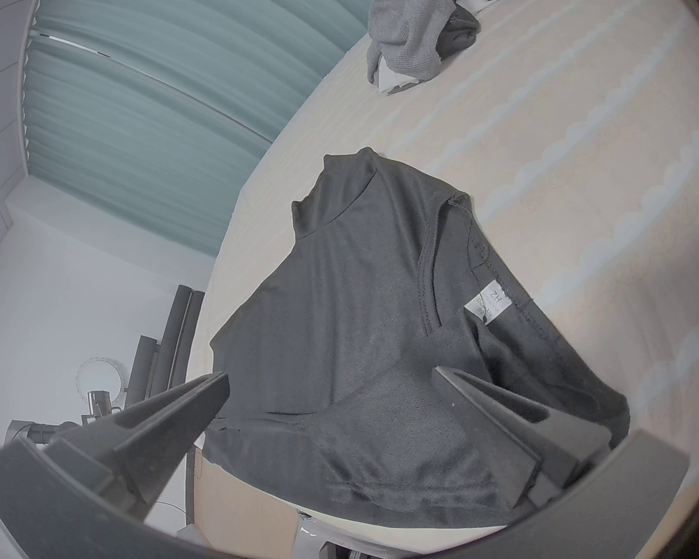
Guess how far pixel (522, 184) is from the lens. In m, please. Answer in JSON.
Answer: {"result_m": 0.13}
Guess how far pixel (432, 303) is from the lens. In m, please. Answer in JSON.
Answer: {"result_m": 0.16}
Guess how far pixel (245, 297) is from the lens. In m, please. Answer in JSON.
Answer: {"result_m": 0.49}
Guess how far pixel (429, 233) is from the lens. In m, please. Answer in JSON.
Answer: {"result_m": 0.18}
